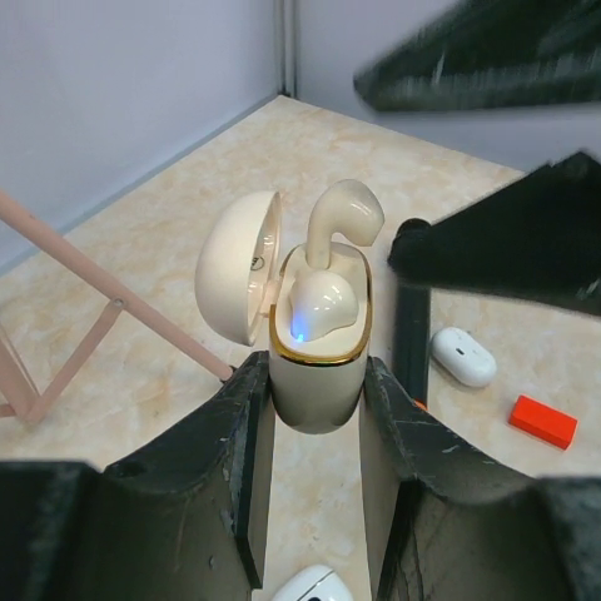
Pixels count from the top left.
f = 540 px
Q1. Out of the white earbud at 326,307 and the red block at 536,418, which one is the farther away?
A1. The red block.

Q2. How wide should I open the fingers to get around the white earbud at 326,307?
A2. 0.6 inches.

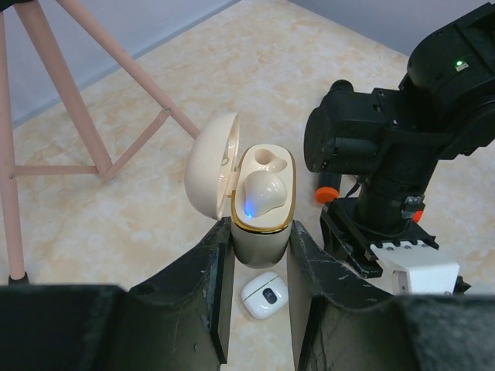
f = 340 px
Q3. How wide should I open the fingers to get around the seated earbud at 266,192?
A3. 0.6 inches.

